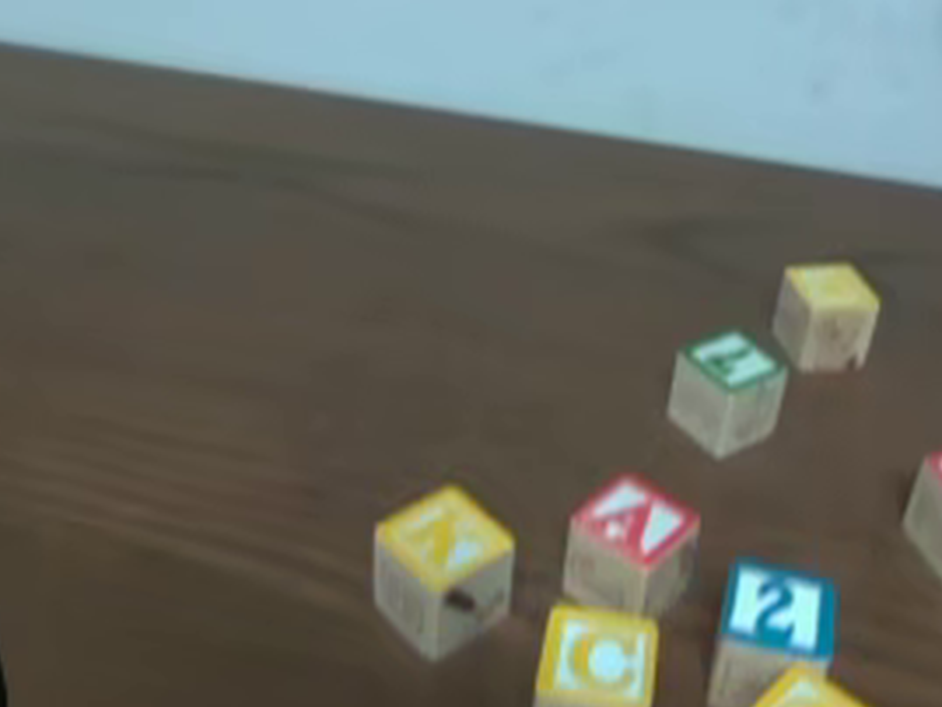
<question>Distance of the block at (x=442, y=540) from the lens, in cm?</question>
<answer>Roughly 32.7 centimeters.</answer>
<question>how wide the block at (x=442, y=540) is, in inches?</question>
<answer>1.8 inches</answer>
